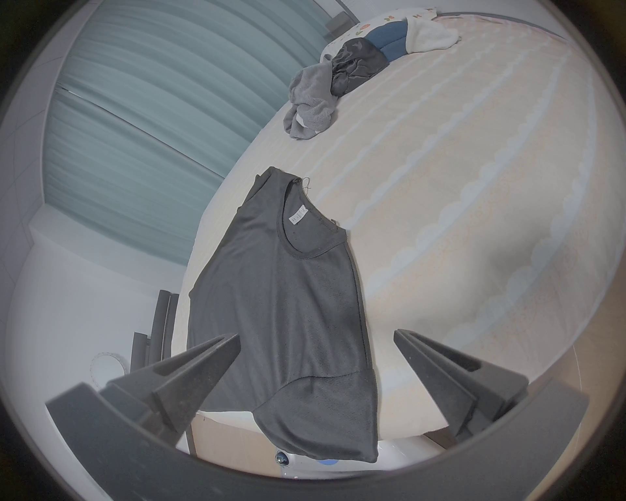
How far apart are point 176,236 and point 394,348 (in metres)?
2.569

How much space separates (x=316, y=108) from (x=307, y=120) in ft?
0.115

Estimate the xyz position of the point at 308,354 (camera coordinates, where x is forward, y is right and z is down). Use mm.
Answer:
(155, -4, 104)

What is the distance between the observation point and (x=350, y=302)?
151 mm

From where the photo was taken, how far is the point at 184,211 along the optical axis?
1611 mm

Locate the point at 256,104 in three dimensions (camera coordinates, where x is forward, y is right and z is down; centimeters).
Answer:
(105.0, -45.6, -117.9)

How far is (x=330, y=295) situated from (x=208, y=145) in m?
1.685

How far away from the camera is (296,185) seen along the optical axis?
30.0 cm

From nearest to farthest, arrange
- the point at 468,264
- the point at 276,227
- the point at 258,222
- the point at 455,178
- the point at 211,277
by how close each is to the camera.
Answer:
1. the point at 468,264
2. the point at 455,178
3. the point at 276,227
4. the point at 258,222
5. the point at 211,277

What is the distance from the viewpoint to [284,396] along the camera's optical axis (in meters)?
0.150

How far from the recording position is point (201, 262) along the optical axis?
2.132 ft

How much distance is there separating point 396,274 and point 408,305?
0.093 feet

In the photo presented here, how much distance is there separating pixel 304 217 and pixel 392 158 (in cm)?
14.3

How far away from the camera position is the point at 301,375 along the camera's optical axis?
150mm

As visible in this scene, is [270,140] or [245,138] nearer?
[270,140]

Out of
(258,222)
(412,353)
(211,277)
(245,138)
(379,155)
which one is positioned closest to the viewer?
(412,353)

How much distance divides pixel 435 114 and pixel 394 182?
122mm

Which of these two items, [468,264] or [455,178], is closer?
[468,264]

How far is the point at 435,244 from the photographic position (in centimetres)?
12.1

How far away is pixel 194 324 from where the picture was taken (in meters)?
0.453

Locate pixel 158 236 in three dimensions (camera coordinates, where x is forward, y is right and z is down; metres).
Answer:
(1.767, -2.063, -0.188)

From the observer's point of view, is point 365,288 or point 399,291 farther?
point 365,288

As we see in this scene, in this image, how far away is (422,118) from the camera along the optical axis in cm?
16.2
